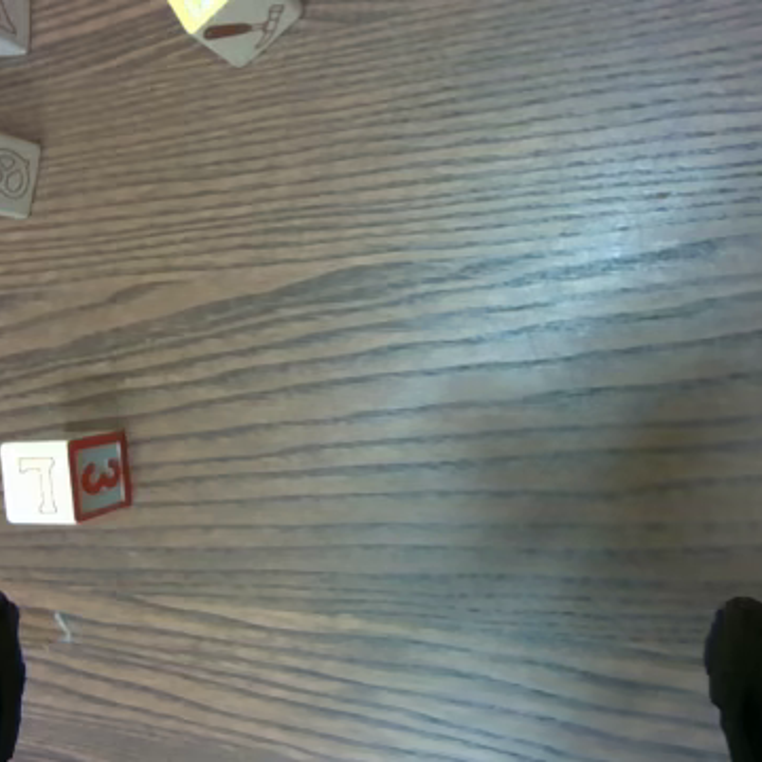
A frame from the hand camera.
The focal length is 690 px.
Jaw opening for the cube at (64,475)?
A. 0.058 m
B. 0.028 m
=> B. 0.028 m
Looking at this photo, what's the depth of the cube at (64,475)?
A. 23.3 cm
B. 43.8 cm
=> A. 23.3 cm
